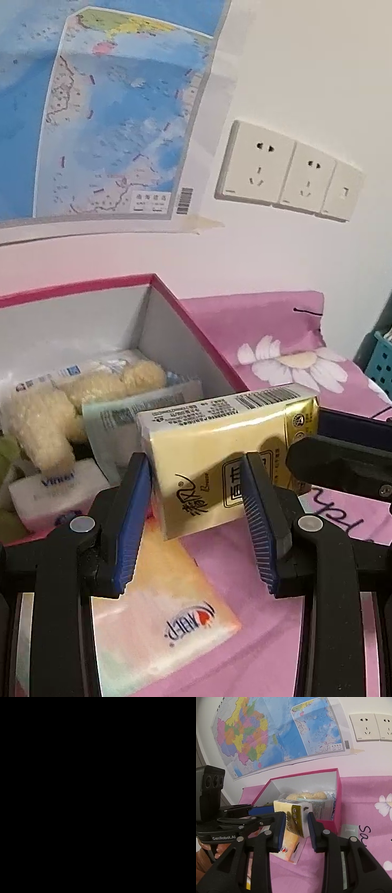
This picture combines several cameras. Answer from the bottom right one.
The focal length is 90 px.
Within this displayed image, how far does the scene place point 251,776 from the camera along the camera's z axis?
570 mm

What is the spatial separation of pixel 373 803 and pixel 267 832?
308 mm

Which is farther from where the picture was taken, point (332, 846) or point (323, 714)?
point (323, 714)

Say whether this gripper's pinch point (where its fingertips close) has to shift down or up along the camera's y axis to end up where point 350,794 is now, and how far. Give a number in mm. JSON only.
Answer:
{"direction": "up", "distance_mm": 32}

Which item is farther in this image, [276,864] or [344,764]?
[344,764]

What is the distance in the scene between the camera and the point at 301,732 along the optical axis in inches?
10.22

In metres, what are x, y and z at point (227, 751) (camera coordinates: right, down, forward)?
(-0.520, -0.329, 0.518)

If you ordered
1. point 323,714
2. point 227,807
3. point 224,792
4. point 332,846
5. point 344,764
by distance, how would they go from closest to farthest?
point 332,846, point 227,807, point 323,714, point 344,764, point 224,792

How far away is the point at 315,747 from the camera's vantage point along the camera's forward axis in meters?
0.278

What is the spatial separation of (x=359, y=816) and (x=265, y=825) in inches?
9.60

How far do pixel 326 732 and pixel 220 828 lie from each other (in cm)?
33.5

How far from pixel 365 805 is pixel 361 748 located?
18.0 centimetres

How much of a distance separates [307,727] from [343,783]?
0.749 feet

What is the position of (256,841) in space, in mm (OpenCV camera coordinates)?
(-32, 39, 66)

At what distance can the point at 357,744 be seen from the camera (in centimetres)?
20.1

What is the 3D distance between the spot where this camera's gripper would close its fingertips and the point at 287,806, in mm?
21

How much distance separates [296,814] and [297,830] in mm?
26

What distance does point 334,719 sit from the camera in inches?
7.17

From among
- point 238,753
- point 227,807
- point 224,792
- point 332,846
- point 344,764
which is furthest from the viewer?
point 224,792

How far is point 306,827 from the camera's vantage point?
0.411ft

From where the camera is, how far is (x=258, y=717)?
26.5 centimetres

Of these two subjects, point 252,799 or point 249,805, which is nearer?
point 249,805

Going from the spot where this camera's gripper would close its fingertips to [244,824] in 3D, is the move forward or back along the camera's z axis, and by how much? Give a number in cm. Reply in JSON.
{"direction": "back", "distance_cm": 2.6}

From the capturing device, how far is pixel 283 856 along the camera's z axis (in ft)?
0.551

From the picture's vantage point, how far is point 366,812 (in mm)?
207

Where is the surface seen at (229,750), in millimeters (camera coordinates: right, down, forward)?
(-475, -318, 499)

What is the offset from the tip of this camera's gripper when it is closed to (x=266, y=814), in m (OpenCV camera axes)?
(-0.045, -0.003, 0.002)
